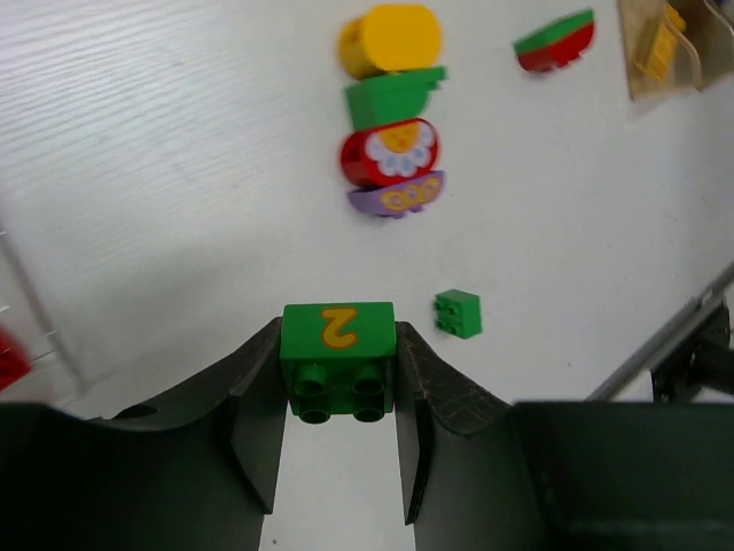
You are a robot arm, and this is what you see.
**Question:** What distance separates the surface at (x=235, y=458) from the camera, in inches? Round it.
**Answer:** Approx. 3 inches.

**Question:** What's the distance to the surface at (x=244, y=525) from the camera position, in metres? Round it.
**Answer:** Approx. 0.09 metres.

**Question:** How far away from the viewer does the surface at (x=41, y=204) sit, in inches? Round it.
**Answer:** Approx. 9 inches.

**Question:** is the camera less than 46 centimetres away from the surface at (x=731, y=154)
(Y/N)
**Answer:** N.

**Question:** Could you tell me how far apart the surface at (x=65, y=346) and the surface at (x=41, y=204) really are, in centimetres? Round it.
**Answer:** Approx. 8 centimetres.

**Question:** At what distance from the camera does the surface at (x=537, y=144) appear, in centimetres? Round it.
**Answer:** Approx. 40 centimetres.

